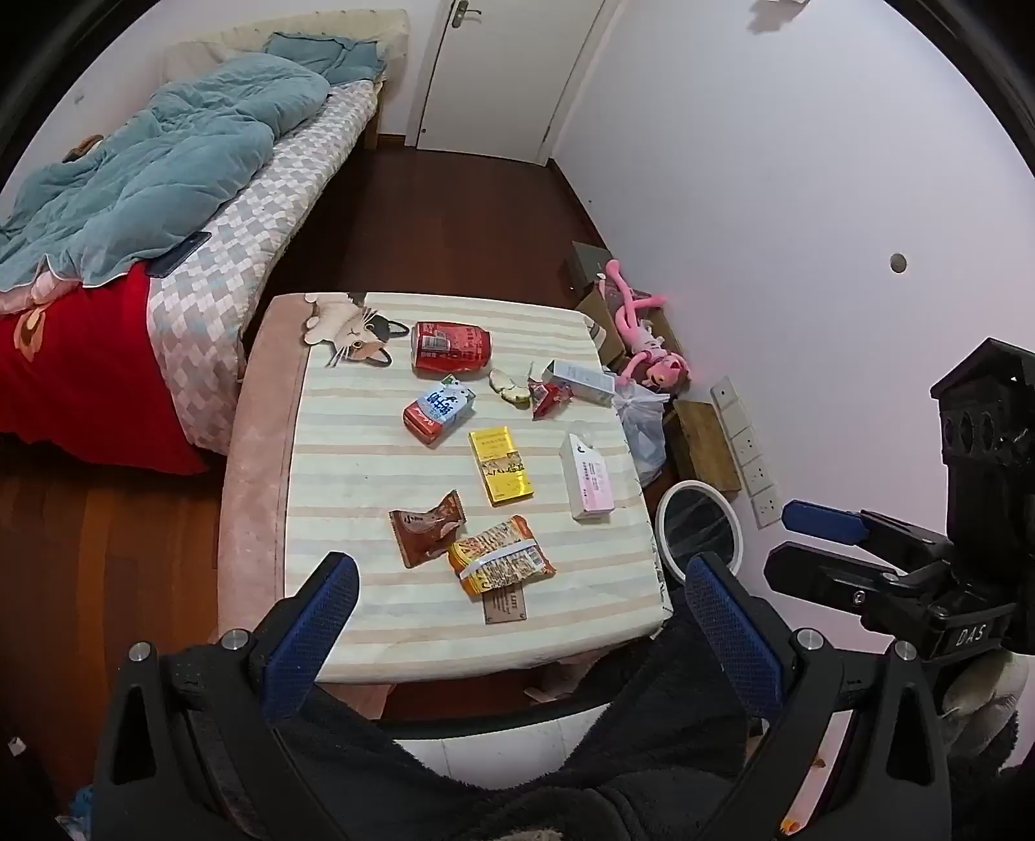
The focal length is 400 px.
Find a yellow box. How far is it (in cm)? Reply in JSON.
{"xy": [493, 447], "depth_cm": 51.2}
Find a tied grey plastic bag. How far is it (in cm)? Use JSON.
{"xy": [641, 410], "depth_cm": 107.2}
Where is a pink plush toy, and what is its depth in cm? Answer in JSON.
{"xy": [666, 369], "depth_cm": 103.9}
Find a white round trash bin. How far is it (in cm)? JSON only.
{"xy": [695, 521], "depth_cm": 89.8}
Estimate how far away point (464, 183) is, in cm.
176.4
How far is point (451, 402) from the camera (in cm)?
50.3
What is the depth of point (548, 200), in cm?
189.8
